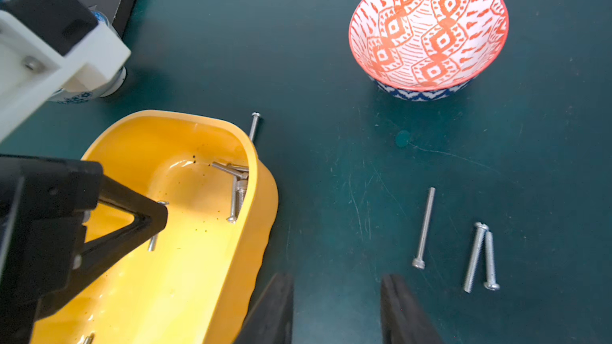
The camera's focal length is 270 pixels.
The gripper is lined up with the orange-patterned bowl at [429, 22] once it moves ten centimetres to the right and seven centimetres up.
Aligning the TCP with the thin screw at [490, 284] requires a shift to the right.
The along-axis distance from the fingertips to the orange-patterned bowl works out to twenty-two centimetres.
